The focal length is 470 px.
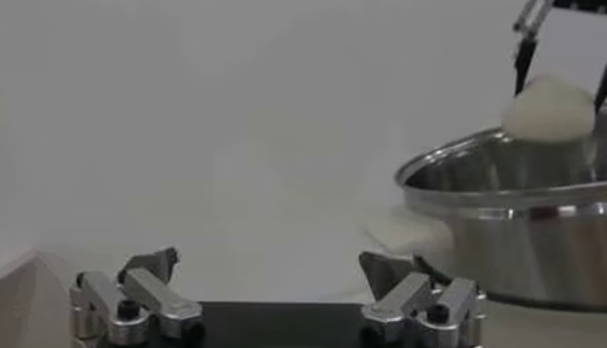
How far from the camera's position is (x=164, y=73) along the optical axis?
2.225 feet

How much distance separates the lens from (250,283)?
0.728 m

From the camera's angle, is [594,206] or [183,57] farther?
[183,57]

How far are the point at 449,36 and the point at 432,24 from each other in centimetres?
3.1

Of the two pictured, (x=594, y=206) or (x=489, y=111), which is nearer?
(x=594, y=206)

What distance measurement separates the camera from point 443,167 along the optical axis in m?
0.486

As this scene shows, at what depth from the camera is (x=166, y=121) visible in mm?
687

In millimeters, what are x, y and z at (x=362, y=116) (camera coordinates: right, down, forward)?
(86, -87, 713)

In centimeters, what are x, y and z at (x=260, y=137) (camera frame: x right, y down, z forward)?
(-6.5, -5.5, 70.3)

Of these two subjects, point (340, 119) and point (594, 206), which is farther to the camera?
point (340, 119)

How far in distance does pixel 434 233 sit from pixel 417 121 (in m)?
0.406

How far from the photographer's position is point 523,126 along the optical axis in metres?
0.424

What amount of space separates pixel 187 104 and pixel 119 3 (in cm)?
18.3

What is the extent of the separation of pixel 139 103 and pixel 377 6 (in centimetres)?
38.3

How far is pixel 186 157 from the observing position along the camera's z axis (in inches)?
27.40

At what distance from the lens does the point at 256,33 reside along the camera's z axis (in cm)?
68.4

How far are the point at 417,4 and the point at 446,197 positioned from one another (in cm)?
46.0

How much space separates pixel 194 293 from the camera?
721mm

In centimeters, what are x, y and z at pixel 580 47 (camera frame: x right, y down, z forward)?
(40.8, -18.8, 72.8)

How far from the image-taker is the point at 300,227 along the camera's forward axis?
725 mm

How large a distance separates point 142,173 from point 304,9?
346 millimetres
